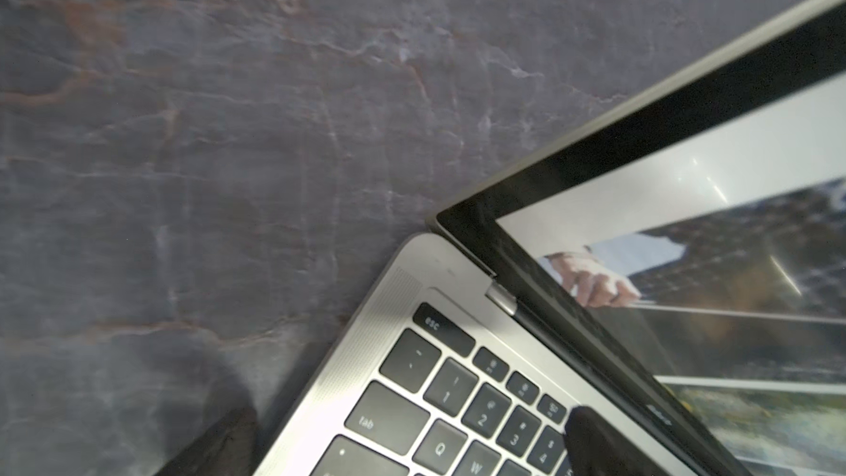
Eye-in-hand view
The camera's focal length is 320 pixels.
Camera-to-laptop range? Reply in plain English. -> From the lens, the laptop is about 0.090 metres away.
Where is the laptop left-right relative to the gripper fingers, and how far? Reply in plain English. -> In the left-right direction, the laptop is displaced from the claw by 0.065 metres to the right.
